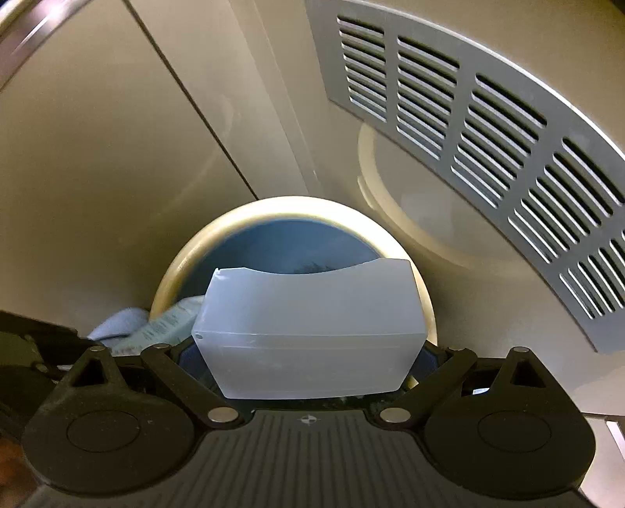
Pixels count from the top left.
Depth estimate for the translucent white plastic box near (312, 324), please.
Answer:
94 mm
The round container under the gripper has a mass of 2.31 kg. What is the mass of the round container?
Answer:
2.31 kg
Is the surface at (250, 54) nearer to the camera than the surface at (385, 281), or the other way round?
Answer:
the surface at (385, 281)
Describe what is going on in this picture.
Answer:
A dark gripper is holding a pale, translucent-looking object over a round container with a blue interior. Smooth beige surfaces surround it, and a grey slatted vent is set into the wall at the upper right.
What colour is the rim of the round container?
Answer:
The rim is cream or pale yellow.
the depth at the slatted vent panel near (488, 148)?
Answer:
96 mm
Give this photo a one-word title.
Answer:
Gripped
